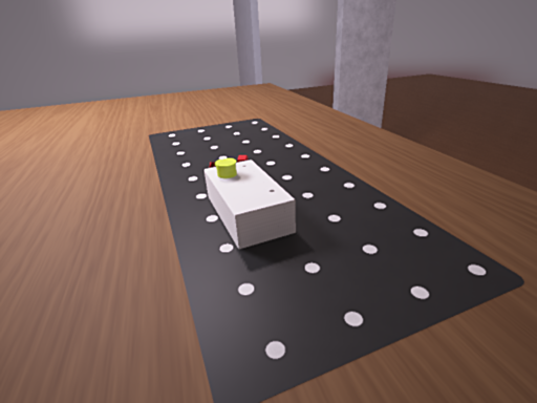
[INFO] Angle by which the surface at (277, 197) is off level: 0°
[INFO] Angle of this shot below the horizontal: 29°
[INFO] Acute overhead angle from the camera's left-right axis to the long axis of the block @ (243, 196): 67°
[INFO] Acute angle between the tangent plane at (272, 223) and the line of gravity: 0°
